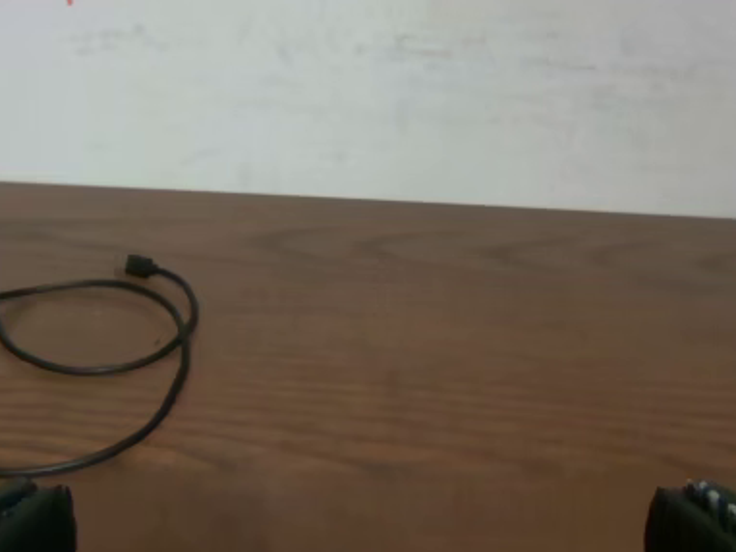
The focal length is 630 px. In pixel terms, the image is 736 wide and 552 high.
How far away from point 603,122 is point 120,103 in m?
0.45

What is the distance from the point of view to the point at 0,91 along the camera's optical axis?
55.7 cm

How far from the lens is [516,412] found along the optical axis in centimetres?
37.0

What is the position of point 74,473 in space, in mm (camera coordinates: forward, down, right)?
(303, 97, -144)

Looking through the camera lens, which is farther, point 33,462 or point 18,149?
point 18,149

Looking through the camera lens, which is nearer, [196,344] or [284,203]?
[196,344]

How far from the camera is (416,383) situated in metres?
0.39

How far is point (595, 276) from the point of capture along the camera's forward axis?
52.4 centimetres

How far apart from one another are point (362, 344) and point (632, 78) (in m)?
0.38

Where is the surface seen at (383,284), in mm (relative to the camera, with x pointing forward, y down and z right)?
(486, 7, 12)

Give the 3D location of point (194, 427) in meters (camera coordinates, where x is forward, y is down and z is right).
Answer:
(0.337, 0.082, -0.094)

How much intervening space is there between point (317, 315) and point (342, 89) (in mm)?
236

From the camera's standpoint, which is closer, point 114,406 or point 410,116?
point 114,406

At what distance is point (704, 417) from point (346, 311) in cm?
23.9

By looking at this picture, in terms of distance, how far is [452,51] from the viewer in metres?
0.56

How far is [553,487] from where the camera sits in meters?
0.32

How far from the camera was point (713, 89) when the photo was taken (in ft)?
1.94

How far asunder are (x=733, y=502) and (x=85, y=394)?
34.2 centimetres

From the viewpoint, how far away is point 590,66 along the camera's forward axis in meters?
0.57

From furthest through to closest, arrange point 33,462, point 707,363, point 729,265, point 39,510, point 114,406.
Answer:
point 729,265 → point 707,363 → point 114,406 → point 33,462 → point 39,510

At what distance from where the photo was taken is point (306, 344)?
1.346 ft

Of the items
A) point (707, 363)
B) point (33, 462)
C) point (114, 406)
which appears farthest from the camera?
point (707, 363)

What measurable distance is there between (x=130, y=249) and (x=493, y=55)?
355mm
